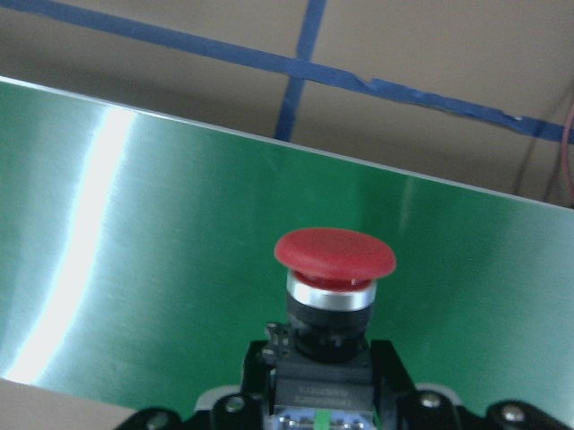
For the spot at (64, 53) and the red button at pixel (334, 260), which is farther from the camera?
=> spot at (64, 53)
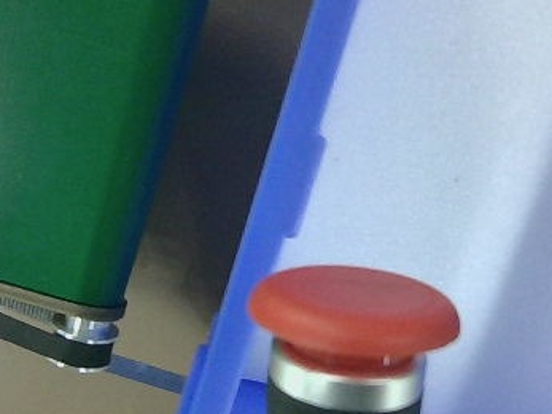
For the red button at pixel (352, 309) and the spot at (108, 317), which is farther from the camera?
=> spot at (108, 317)
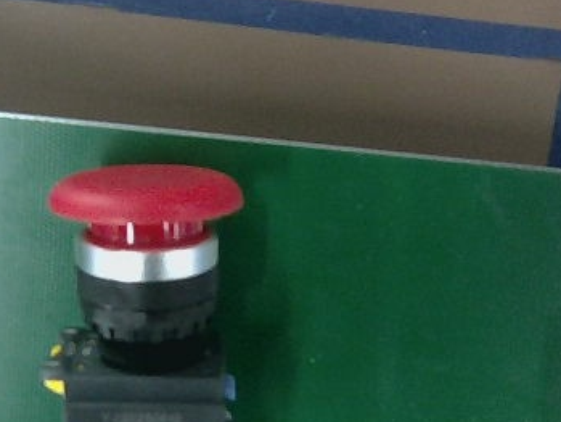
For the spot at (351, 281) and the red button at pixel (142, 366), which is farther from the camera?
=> spot at (351, 281)
